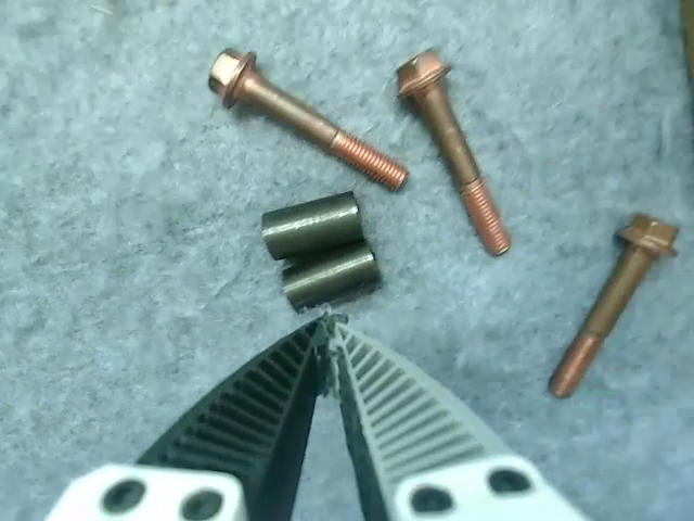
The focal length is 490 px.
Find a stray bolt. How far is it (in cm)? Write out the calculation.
Location: (420, 75)
Edge pixels: (416, 57), (476, 229)
Span in pixels = sqrt((476 - 416)^2 + (229 - 57)^2) = 182 px
Real span: about 6.4 cm
Depth = focal length * real span / span in pixels = 490 * 6.4 / 182 = 17.2 cm
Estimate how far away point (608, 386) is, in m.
0.196
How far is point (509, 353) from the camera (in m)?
0.193
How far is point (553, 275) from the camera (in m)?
0.186
